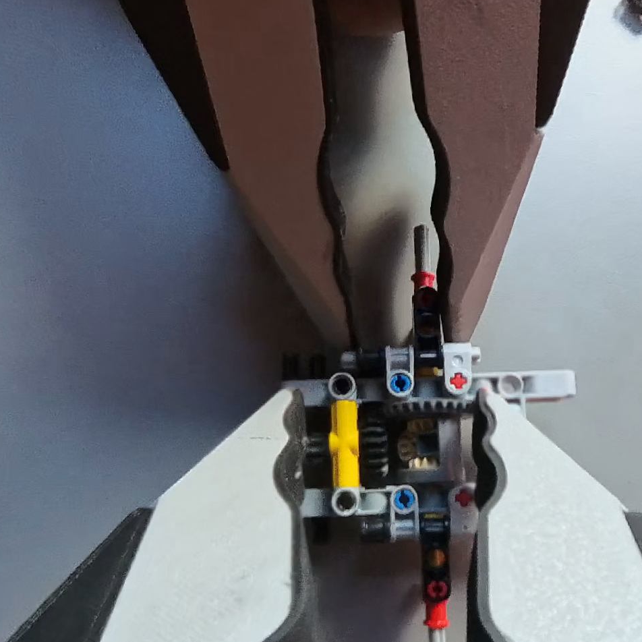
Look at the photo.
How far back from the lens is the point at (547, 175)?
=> approximately 19.5 cm
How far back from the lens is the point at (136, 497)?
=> approximately 16.5 cm
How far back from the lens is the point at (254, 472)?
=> approximately 10.0 cm
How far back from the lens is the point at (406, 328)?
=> approximately 17.9 cm
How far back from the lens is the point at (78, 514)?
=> approximately 16.4 cm
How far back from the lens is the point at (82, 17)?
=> approximately 21.2 cm
